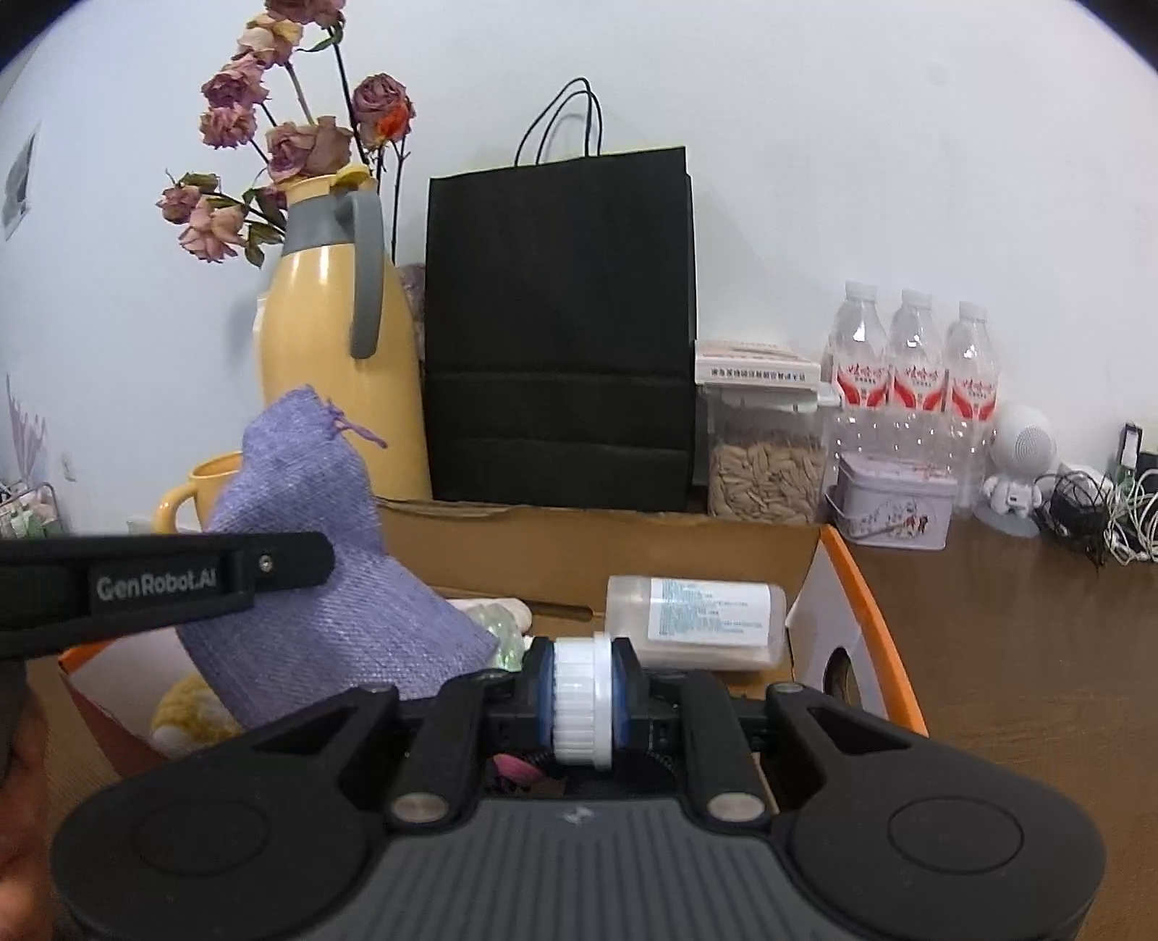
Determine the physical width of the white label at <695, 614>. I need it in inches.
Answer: 1.1 inches
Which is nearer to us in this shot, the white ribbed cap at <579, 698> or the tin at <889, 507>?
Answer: the white ribbed cap
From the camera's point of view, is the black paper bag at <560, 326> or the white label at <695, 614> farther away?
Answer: the black paper bag
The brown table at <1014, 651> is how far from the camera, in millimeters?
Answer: 261 millimeters
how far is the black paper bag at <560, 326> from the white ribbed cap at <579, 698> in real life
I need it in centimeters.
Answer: 40.5 centimeters
